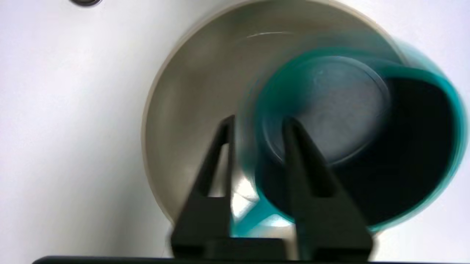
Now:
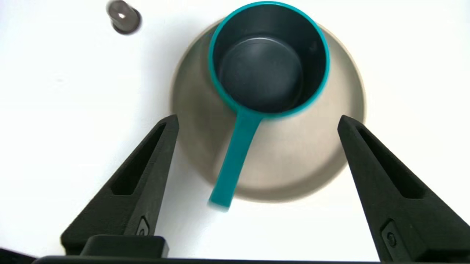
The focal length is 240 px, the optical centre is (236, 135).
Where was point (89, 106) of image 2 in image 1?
[43, 106]
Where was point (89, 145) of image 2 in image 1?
[45, 157]
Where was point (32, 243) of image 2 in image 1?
out of view
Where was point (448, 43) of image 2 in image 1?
out of view
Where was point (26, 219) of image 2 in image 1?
out of view
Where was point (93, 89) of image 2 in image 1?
[46, 83]
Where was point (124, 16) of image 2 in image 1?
out of view
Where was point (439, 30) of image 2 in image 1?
out of view
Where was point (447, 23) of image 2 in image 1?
out of view
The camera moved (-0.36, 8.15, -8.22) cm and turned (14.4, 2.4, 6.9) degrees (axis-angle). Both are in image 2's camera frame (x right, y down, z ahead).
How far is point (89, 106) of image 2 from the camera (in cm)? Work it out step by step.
Same point in image 1: (43, 106)
Lens distortion: small
Without the rotation = (43, 106) rotated by (-14.4, -2.4, -6.9) degrees = (25, 192)
Shift in y = 192 - 106 = 86 px
Pixels from centre = 192 - 135 = 57 px
Depth = (focal length * move down - pixels from centre * move ahead) / shift = (240 * 8.15 - 57 * (-8.22)) / 86 = (1956 - (-468.54)) / 86 = 2424.54 / 86 = 28.2 cm
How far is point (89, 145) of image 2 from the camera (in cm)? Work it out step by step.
Same point in image 1: (45, 157)
Lens distortion: small
Without the rotation = (45, 157) rotated by (-14.4, -2.4, -6.9) degrees = (22, 249)
Shift in y = 249 - 145 = 104 px
Pixels from centre = 249 - 135 = 114 px
Depth = (focal length * move down - pixels from centre * move ahead) / shift = (240 * 8.15 - 114 * (-8.22)) / 104 = (1956 - (-937.08)) / 104 = 2893.08 / 104 = 27.8 cm
